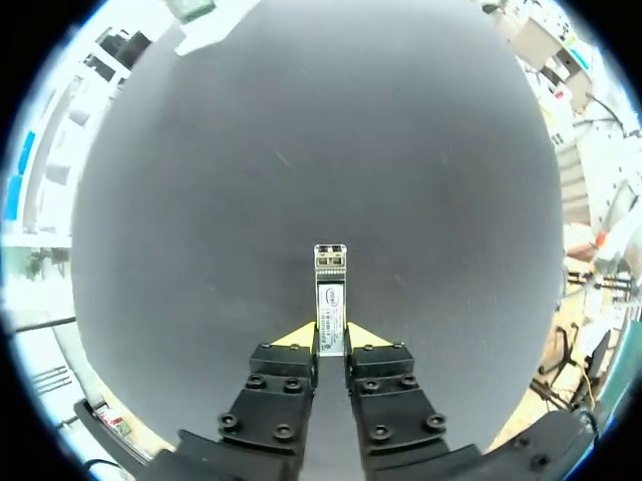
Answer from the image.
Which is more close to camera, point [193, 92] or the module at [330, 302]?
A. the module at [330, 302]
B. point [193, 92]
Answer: A.
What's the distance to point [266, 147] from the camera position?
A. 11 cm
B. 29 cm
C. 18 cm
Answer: A.
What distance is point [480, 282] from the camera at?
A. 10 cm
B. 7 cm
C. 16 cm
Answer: A.
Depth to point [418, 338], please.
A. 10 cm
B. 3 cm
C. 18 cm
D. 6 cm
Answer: A.
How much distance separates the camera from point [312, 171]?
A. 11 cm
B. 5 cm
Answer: A.
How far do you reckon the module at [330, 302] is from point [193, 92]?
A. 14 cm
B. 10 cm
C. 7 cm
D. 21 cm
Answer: D.
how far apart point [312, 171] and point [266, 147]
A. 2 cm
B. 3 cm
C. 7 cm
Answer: B.
